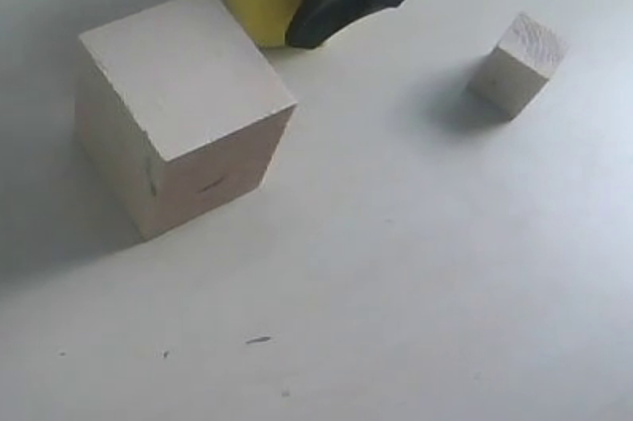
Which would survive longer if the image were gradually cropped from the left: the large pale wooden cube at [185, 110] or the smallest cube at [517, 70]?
the smallest cube
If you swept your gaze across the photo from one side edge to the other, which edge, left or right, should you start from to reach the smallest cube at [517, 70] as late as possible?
left
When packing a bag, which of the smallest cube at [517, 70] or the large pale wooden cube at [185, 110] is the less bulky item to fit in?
the smallest cube
